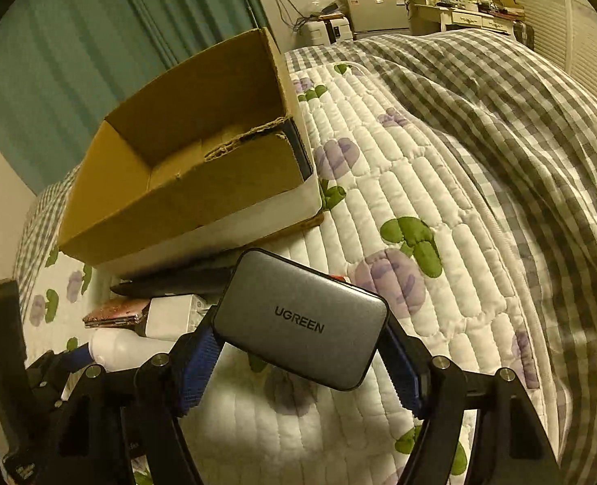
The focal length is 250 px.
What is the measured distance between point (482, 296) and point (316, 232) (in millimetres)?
132

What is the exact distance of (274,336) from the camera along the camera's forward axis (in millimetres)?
92

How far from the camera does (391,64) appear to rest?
0.800 ft

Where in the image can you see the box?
(188, 166)

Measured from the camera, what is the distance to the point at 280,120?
109 millimetres

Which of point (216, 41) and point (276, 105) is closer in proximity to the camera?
point (276, 105)

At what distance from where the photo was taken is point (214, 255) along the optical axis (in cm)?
19.8

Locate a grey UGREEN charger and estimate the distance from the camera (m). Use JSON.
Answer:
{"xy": [302, 317], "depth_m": 0.094}

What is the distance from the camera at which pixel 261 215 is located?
6.50 inches

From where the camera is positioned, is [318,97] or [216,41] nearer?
[318,97]

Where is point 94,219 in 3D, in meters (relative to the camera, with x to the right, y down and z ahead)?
(-0.203, -0.023, 0.188)

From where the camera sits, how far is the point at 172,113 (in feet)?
0.81

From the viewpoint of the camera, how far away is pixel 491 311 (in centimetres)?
11.2

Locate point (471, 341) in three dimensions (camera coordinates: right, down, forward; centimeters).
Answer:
(10.1, 5.7, 11.2)

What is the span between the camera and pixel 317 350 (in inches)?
3.51

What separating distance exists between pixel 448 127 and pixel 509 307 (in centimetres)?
15.9

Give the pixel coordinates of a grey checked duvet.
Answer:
(505, 134)

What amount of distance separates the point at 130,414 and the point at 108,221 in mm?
127

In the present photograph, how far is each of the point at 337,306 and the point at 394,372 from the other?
0.04 m

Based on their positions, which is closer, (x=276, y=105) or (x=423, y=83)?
(x=423, y=83)
